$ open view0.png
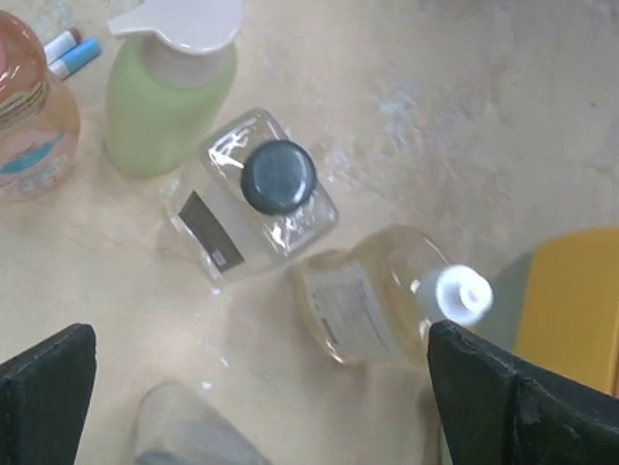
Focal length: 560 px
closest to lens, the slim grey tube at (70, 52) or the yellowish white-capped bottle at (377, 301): The yellowish white-capped bottle
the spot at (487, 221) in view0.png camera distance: 52.6 cm
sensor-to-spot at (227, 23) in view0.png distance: 26.8 cm
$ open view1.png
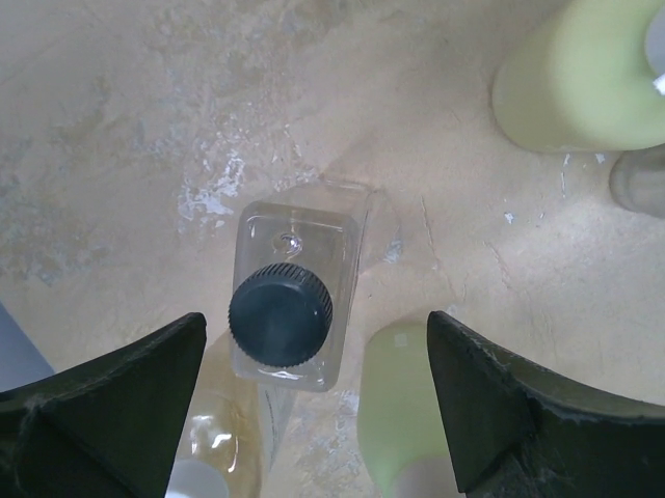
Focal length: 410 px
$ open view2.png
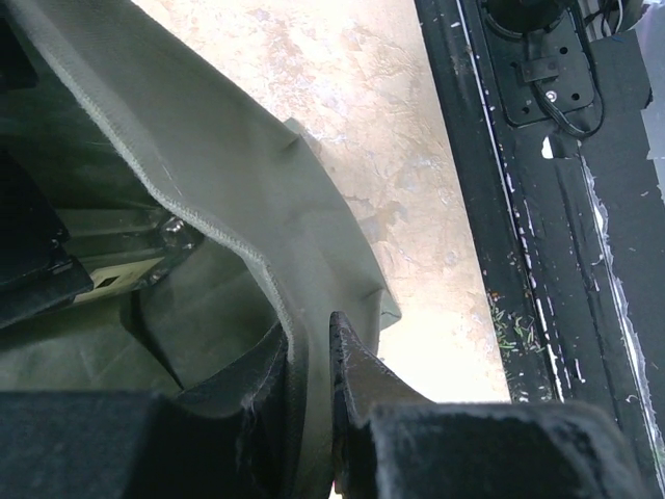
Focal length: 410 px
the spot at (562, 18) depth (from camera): 33.5 cm
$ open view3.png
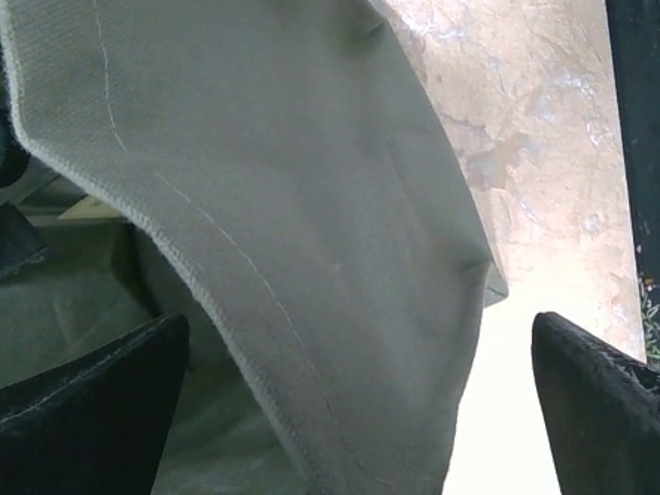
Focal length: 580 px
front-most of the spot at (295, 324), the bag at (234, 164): The spot at (295, 324)
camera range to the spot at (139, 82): 13.5 cm
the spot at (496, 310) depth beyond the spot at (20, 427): 28.4 cm
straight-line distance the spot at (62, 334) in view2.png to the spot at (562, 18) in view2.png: 46.4 cm
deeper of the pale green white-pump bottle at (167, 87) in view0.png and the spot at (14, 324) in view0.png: The spot at (14, 324) in view0.png
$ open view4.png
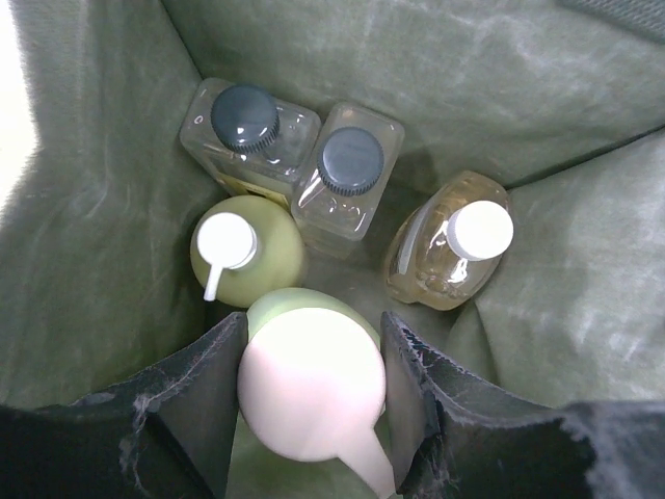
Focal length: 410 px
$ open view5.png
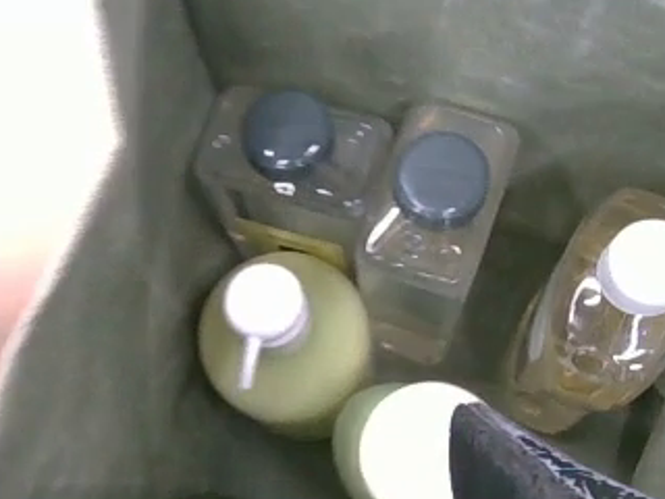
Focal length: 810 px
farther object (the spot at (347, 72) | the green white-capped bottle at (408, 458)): The spot at (347, 72)
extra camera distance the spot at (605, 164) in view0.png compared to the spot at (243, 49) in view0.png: 11.9 cm
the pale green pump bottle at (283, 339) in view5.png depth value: 31.2 cm
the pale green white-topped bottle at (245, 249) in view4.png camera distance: 22.3 cm
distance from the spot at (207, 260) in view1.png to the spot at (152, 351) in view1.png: 23.2 cm
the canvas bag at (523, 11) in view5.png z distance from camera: 26.6 cm
